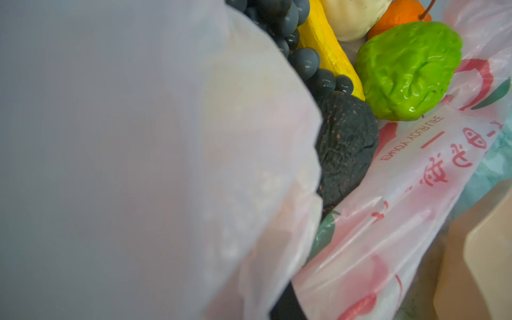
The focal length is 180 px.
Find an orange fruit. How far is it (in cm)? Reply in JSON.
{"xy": [404, 11], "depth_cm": 16.2}
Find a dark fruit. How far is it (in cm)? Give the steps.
Location: (304, 61)
Opposite edges: (297, 50), (314, 72)
Size in pixels = √((314 - 297)² + (72 - 50)²) = 28 px
Real size ≈ 1.7 cm
Depth = focal length · real size / size in pixels = 180 · 1.7 / 28 = 10.9 cm
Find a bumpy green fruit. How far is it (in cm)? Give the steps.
Location: (409, 59)
Opposite edges: (399, 25), (427, 111)
Size in pixels = √((427 - 399)² + (111 - 25)²) = 90 px
Real size ≈ 6.7 cm
Depth = focal length · real size / size in pixels = 180 · 6.7 / 90 = 13.4 cm
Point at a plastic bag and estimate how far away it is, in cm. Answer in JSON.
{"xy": [376, 235], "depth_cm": 10.0}
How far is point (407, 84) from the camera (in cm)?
13.1
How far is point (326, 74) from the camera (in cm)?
12.0
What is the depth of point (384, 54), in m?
0.138
